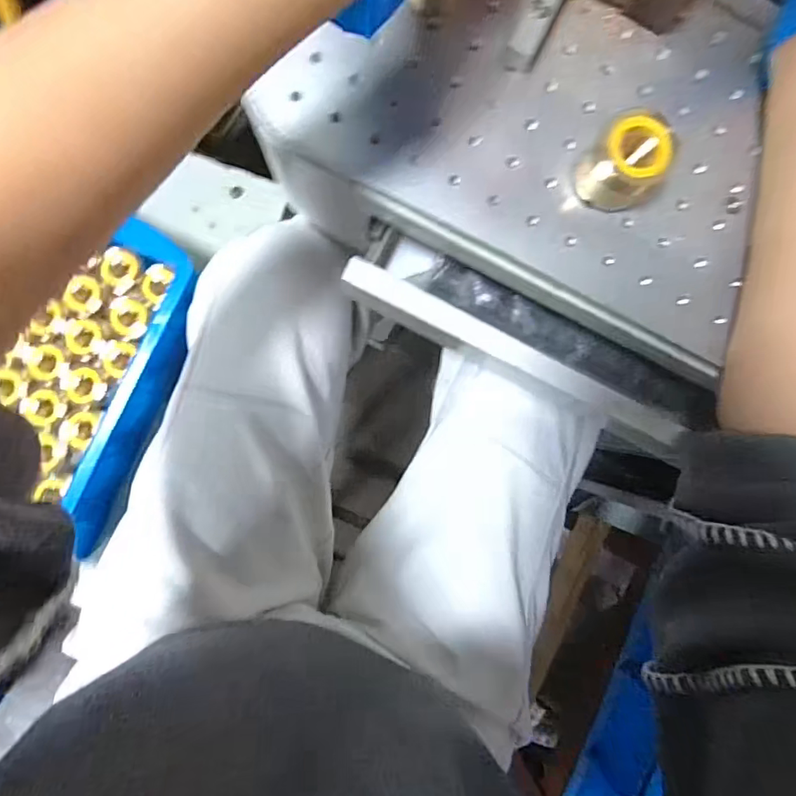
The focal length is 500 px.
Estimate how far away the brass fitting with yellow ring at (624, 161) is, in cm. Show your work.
Endpoints: (659, 117), (593, 209)
Physical size ≈ 6.2 cm
Size in the image = sqrt((659 - 593)^2 + (209 - 117)^2) = 113 px
Distance = focal length * physical size / size in the image = 500 * 6.2 / 113 = 27.4 cm
